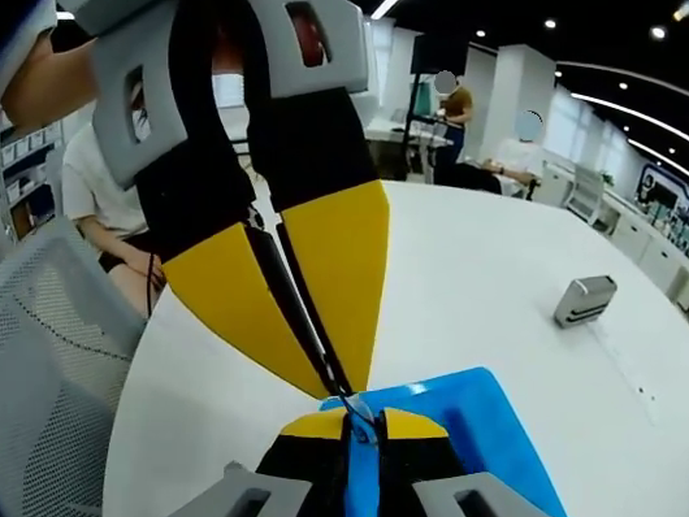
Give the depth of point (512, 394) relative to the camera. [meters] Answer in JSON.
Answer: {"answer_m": 0.200}
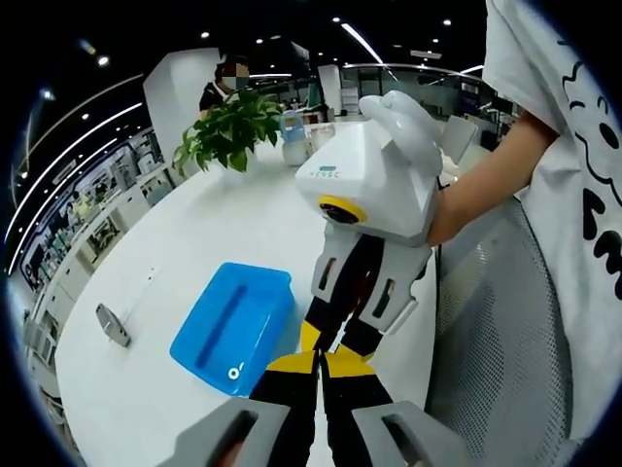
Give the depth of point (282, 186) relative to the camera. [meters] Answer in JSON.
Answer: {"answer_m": 0.577}
